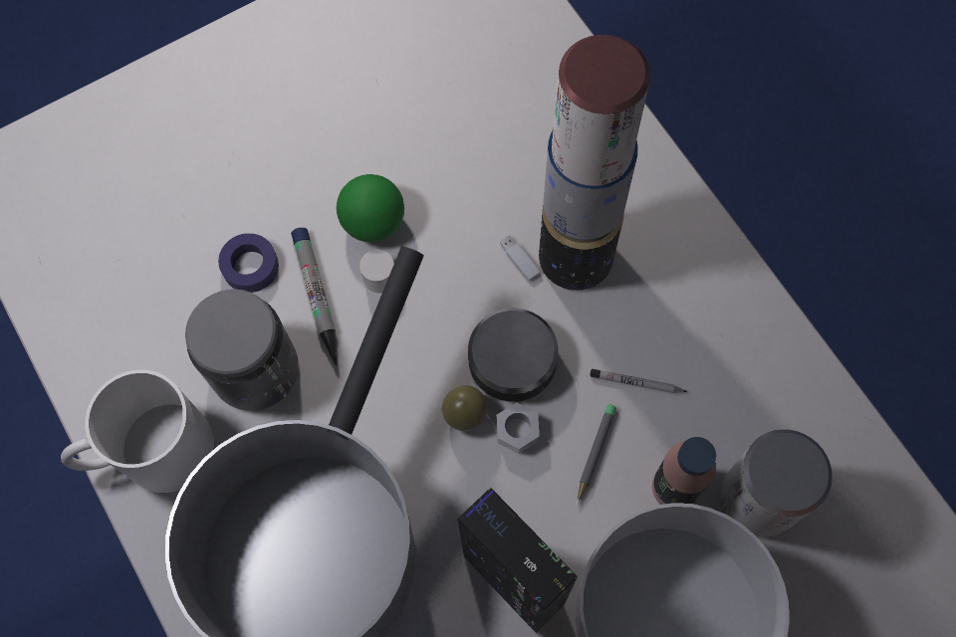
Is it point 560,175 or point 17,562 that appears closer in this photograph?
point 560,175

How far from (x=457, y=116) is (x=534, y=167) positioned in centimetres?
9.9

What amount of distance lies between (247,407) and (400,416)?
0.144m

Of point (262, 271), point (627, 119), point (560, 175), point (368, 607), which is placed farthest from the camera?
point (262, 271)

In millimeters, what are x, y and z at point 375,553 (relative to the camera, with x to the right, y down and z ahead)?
(-93, 213, 1053)

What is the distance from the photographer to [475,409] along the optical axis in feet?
3.482

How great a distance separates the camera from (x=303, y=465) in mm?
1082

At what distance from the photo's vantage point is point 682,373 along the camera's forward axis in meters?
1.111

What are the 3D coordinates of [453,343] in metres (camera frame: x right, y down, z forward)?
(-0.024, 0.025, 1.125)

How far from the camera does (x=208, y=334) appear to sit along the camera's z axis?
1.012 meters

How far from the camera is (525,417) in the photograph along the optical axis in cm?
108.6

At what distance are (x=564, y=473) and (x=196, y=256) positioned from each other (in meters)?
0.424

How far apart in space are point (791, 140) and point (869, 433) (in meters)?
1.207

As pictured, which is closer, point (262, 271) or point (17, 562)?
point (262, 271)

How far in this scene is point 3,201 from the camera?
1.186 metres

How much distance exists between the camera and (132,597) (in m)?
1.916

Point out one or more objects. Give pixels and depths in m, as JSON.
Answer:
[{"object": "can", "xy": [513, 354], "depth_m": 1.083}, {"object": "pen", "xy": [635, 381], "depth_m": 1.101}]

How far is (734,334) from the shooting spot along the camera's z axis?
1124 mm
